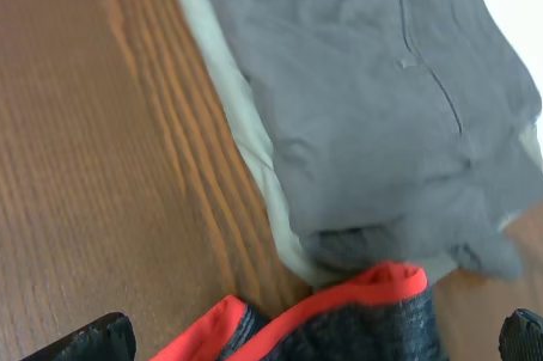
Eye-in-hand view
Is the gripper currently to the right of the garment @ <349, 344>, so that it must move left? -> No
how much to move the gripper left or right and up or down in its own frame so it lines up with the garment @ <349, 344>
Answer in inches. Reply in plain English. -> The alignment correction needed for the garment @ <349, 344> in gripper coordinates is 0.6 inches right and 3.0 inches down.
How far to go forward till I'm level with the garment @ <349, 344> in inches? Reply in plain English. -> In the gripper's forward direction, the gap from the tips to the garment @ <349, 344> measures 2.7 inches.
